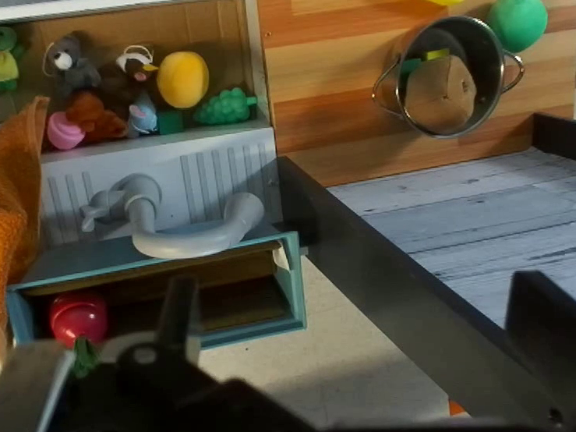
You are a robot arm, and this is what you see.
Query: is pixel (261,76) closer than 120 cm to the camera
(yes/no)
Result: Yes.
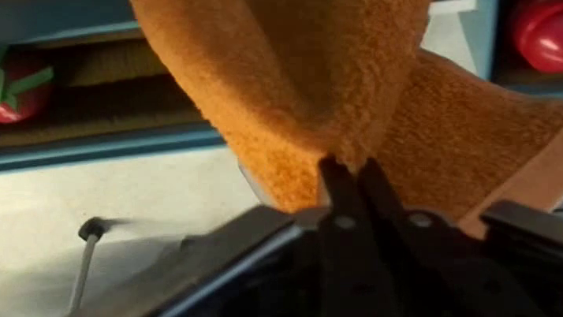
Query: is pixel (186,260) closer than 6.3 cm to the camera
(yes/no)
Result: No.
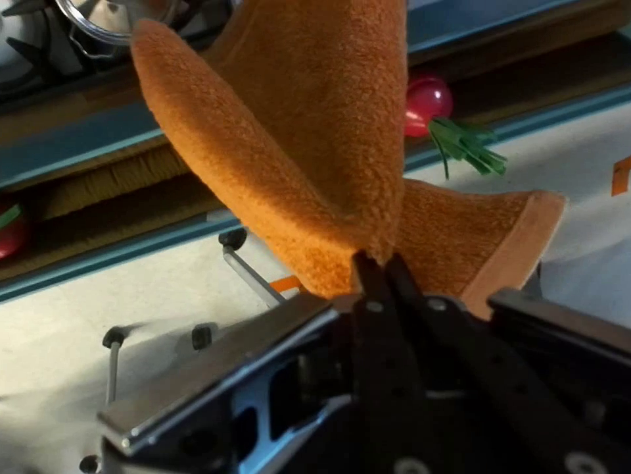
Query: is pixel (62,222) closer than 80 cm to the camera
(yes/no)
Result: Yes.
